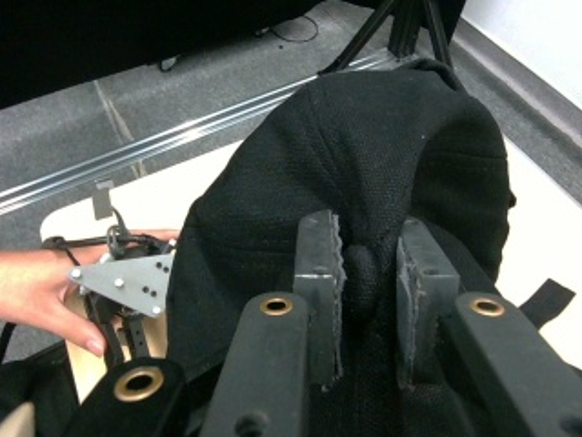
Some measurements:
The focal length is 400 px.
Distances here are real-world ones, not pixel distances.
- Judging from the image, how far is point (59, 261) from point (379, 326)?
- 34.6 cm
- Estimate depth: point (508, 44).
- 150.8 cm
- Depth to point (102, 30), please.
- 130.1 cm
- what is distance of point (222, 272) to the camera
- 15.4 cm
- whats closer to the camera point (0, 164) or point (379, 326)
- Point (379, 326)
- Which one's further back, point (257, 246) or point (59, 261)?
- Point (59, 261)
